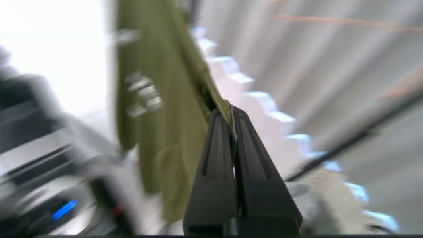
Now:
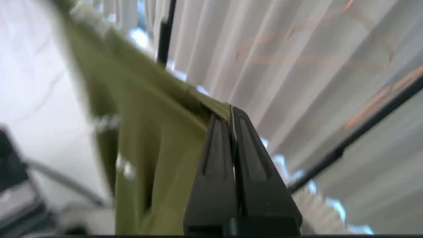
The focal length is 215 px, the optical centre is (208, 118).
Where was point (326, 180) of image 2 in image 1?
[350, 162]
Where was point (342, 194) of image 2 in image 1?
[366, 178]
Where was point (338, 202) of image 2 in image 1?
[360, 187]
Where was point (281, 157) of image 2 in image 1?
[305, 135]
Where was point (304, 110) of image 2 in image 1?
[334, 87]
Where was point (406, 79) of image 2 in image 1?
out of view
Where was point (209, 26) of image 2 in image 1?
out of view
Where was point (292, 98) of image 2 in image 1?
[322, 74]
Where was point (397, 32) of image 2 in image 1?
out of view
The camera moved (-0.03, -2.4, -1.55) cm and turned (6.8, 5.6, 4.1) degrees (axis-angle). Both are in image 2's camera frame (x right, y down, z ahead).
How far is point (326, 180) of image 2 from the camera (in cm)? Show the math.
In image 1: (350, 162)
Lens distortion: small
Without the rotation = (350, 162) rotated by (-6.8, -5.6, -4.1) degrees = (329, 177)
Parallax in x = 329 - 326 = 3 px, too small to triangulate
Depth by eye: about 128.0 cm
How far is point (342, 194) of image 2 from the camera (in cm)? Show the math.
In image 1: (366, 178)
Lens distortion: small
Without the rotation = (366, 178) rotated by (-6.8, -5.6, -4.1) degrees = (345, 191)
Parallax in x = 345 - 342 = 3 px, too small to triangulate
Depth by eye: about 125.3 cm
